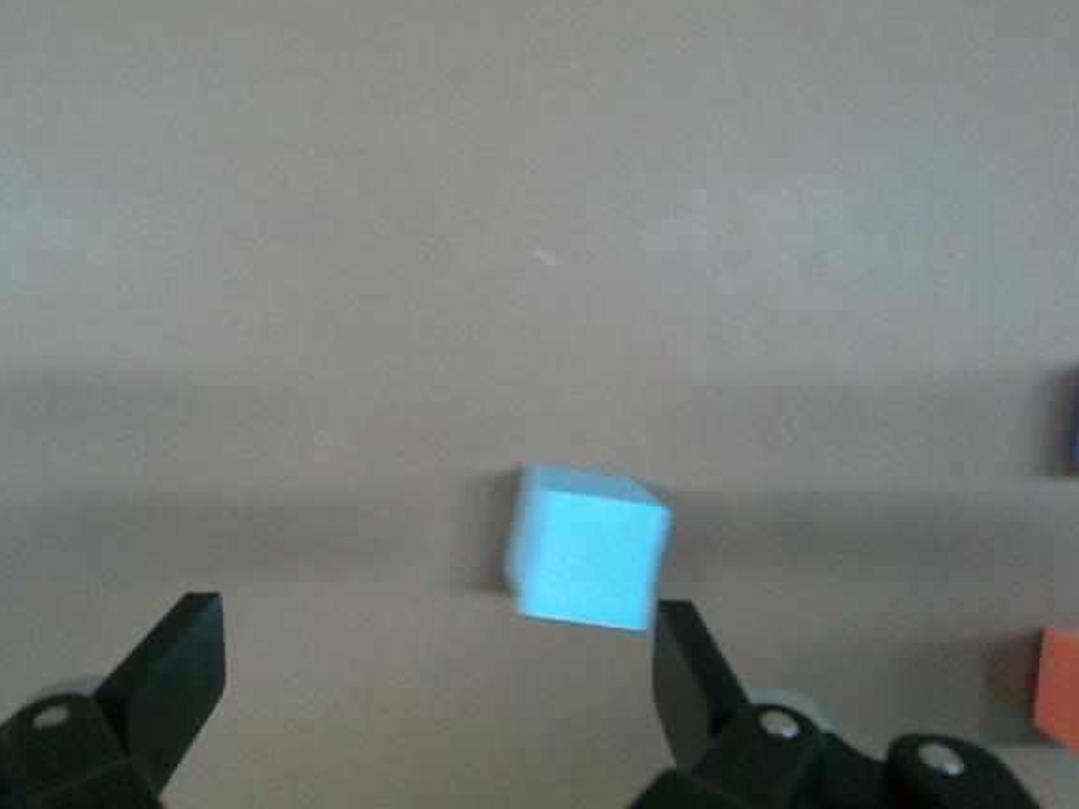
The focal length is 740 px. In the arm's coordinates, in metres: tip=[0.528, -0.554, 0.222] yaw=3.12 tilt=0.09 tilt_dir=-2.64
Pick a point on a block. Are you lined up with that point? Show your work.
Block: pixel (586, 547)
Going straight down, the gripper lands at: (434, 462)
Error right in the image ~ 0.066 m
Error up in the image ~ -0.028 m
Image right, in the arm's axes = (cos(yaw), sin(yaw)) = (cos(3.12), sin(3.12)) = (-1.000, 0.022)
Image up, in the arm's axes = (-sin(yaw), cos(yaw)) = (-0.022, -1.000)
Move = error right * image right + error up * image up = 0.066 * (-1.000, 0.022) + (-0.028) * (-0.022, -1.000) = (-0.065, 0.029) m
Goal = tip + move = (0.528, -0.554) + (-0.065, 0.029) = (0.463, -0.525) m
Length of the move = sqrt((-0.065)**2 + 0.029**2) = 0.071 m
Lined up (within 0.02 m)? 0.071 >= 0.02, so no
